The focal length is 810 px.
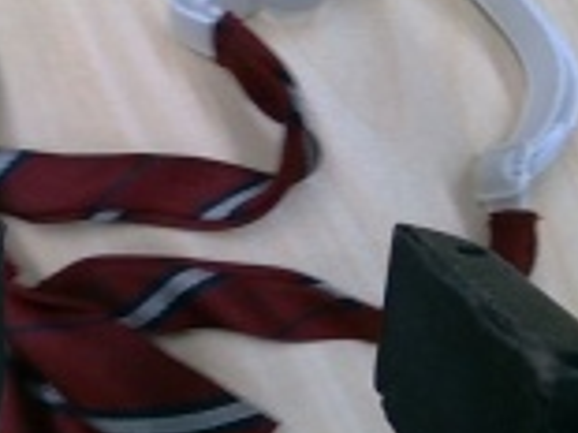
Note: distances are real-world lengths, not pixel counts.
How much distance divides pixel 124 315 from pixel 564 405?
0.296ft

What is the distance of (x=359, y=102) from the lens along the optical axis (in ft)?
0.561

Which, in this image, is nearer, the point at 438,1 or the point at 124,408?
the point at 124,408

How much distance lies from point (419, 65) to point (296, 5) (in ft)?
0.092

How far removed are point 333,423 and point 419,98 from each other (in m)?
0.067

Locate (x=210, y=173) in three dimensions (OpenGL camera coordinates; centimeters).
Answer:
(-1.5, 0.8, -15.7)

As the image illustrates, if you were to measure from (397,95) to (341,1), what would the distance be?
0.023 metres

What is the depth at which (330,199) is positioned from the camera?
0.166 meters

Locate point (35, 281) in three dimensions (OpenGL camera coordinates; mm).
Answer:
(-49, -13, -150)

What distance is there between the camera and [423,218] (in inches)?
6.68

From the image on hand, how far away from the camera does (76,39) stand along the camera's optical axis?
0.526 feet

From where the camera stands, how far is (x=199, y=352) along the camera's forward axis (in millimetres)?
155

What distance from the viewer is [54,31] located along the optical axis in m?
0.160

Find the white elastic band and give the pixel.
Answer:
(542, 50)

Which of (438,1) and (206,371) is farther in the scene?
(438,1)

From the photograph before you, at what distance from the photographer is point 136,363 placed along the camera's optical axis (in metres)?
0.144

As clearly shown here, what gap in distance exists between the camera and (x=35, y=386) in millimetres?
141
